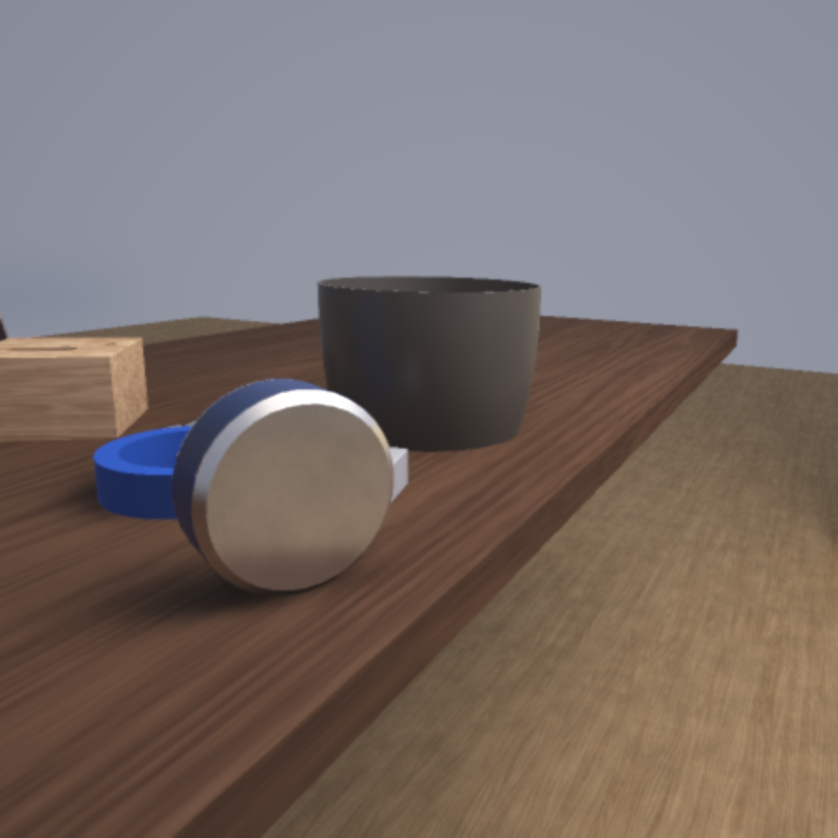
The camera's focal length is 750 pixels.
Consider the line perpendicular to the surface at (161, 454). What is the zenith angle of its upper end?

90 degrees

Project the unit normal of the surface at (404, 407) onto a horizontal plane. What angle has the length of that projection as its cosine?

9 degrees

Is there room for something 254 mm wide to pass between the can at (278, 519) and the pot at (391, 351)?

No

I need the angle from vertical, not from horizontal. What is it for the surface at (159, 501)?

0 degrees

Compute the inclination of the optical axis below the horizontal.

14 degrees

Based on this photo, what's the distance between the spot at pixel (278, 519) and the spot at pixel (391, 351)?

212 mm

